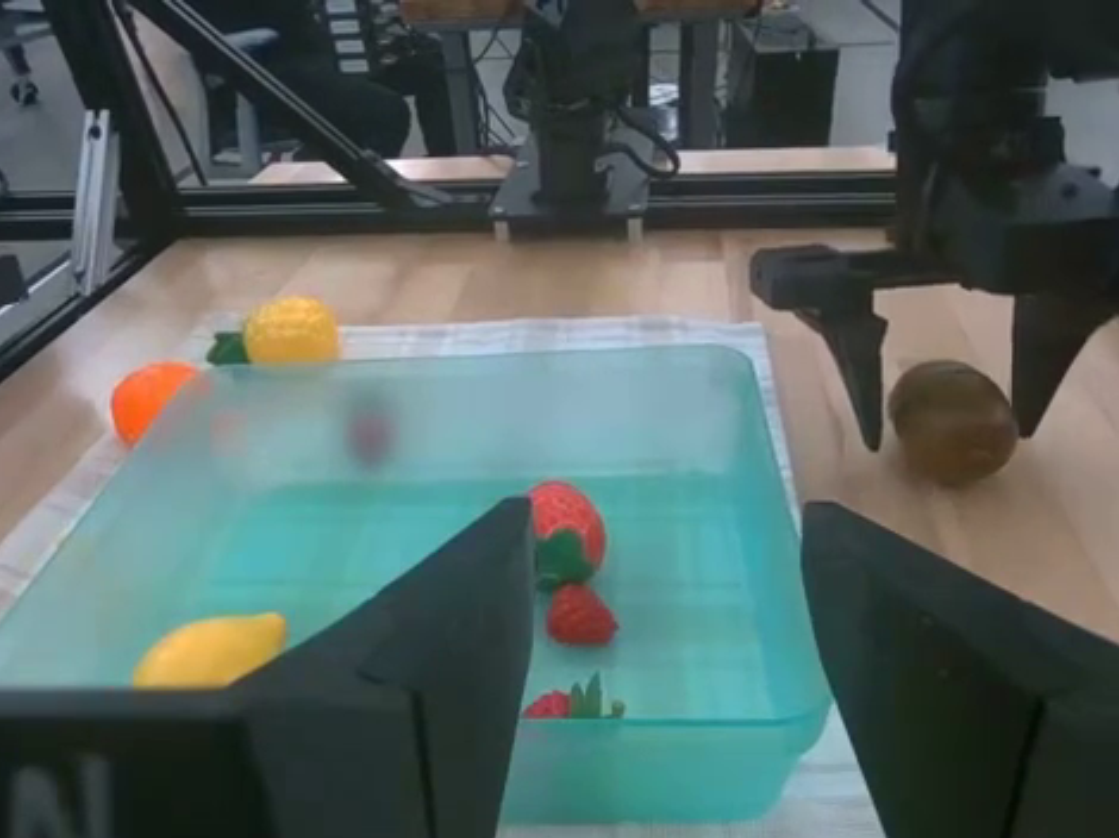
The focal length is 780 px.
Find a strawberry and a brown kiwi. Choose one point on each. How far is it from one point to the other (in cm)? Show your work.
Strawberry: pixel (582, 622), depth: about 29.1 cm
Brown kiwi: pixel (948, 403), depth: about 35.3 cm
Gap across the image: about 18.8 cm
Depth gap = 35.3 - 29.1 = 6.2 cm
Distance = sqrt(gap across the image^2 + depth gap^2) = sqrt(18.8^2 + 6.2^2) = 19.8 cm
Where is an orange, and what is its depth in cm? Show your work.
Position in the image: (132, 389)
Opposite edges: (115, 427), (171, 362)
Span in pixels = sqrt((171 - 115)^2 + (427 - 362)^2) = 86 px
Real span: about 4.4 cm
Depth = focal length * real span / span in pixels = 780 * 4.4 / 86 = 39.9 cm
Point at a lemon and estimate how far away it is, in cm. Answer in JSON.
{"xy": [217, 646], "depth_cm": 26.2}
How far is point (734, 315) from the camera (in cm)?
51.0
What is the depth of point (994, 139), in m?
0.314
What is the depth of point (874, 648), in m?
0.084
